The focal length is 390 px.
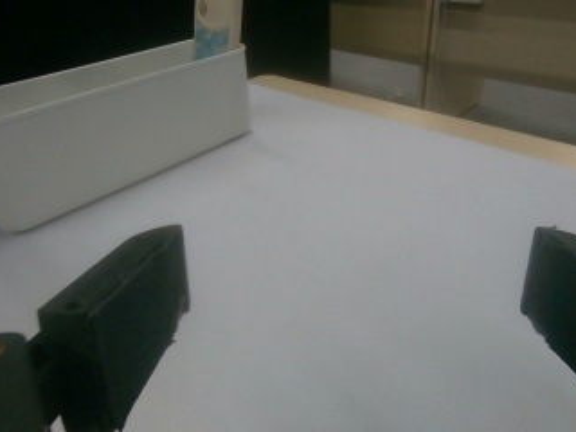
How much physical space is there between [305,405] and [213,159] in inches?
11.21

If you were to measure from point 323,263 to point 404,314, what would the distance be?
2.65 inches

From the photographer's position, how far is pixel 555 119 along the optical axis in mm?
1867

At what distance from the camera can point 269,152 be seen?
418mm

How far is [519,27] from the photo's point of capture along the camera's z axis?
1348 millimetres

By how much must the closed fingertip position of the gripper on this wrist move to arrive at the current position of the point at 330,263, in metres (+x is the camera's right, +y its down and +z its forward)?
(0.012, 0.025, 0.160)

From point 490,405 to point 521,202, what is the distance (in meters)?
0.185

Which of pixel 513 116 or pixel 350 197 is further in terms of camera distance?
pixel 513 116

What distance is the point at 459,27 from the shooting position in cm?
150.2

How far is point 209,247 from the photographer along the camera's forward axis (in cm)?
30.0

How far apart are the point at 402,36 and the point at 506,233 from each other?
1.660 m

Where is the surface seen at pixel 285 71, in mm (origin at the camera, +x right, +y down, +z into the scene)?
(-7, -511, 1381)

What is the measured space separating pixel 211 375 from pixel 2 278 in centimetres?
18.8

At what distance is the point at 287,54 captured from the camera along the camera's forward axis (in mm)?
1362

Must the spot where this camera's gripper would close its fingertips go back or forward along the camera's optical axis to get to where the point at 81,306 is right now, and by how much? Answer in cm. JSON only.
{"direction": "back", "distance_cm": 4.7}

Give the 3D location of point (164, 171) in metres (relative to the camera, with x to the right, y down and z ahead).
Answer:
(-0.123, -0.044, 0.403)

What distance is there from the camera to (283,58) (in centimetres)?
135.4

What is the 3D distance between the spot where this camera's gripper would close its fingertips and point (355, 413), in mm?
115

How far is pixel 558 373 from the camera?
187 mm

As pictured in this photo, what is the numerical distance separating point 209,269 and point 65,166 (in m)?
0.160

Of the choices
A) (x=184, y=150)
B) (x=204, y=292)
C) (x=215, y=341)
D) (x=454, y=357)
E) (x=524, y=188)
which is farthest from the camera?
(x=184, y=150)

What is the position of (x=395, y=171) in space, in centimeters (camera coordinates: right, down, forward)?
(10.2, -4.2, 36.3)

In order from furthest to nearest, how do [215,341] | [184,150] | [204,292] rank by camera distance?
1. [184,150]
2. [204,292]
3. [215,341]

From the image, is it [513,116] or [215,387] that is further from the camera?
[513,116]

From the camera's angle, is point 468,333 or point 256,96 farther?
point 256,96

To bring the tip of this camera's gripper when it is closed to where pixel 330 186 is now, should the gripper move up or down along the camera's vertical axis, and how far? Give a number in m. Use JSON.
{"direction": "up", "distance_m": 0.036}

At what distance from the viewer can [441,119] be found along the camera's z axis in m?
0.493
